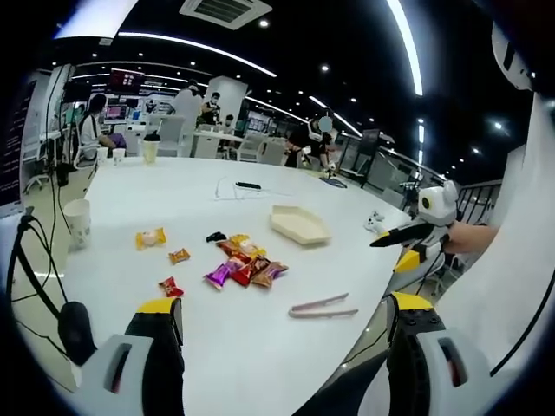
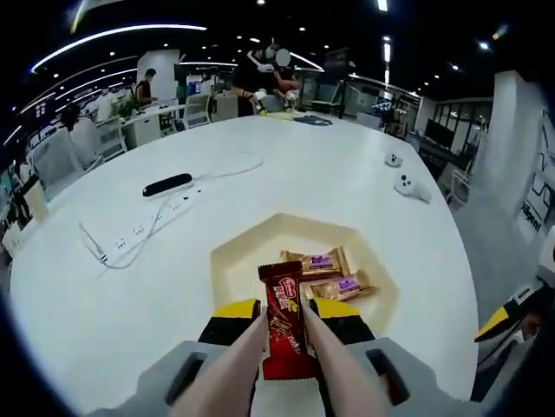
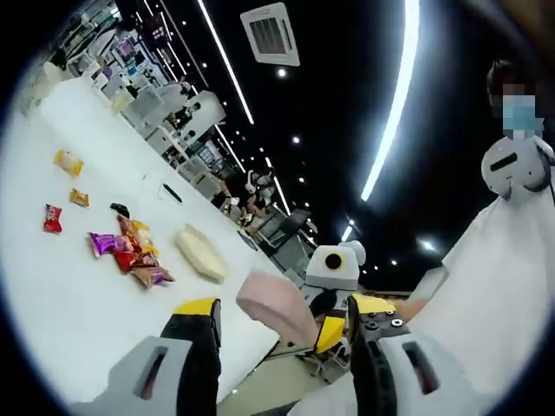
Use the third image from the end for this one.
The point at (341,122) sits 5.05 meters from the camera.
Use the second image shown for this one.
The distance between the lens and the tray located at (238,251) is 0.22 meters.
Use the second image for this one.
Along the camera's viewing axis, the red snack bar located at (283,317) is 0.10 meters out.
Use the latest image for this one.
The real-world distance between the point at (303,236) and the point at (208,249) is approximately 4.75 meters.
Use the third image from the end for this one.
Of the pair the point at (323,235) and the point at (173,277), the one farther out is the point at (323,235).
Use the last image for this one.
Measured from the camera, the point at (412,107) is 1.40 meters away.
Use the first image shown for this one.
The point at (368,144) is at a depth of 2.13 meters.
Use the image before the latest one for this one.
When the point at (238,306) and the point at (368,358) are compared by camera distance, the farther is the point at (238,306).
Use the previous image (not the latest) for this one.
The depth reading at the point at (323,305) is 0.09 meters.
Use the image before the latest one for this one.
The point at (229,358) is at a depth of 0.05 meters.
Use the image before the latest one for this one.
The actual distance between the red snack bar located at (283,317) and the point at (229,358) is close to 0.05 meters.
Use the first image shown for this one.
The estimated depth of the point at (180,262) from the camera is 0.31 meters.
